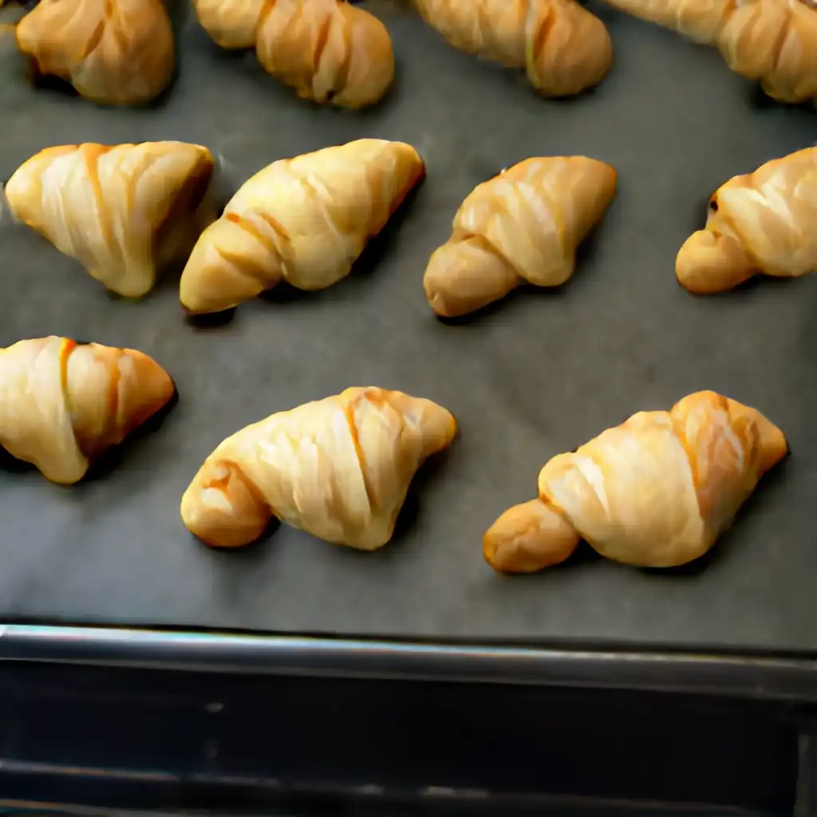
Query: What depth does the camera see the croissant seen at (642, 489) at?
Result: 43.3cm.
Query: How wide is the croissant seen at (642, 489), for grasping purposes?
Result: 4.9cm.
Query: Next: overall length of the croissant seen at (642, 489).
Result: 10.5cm.
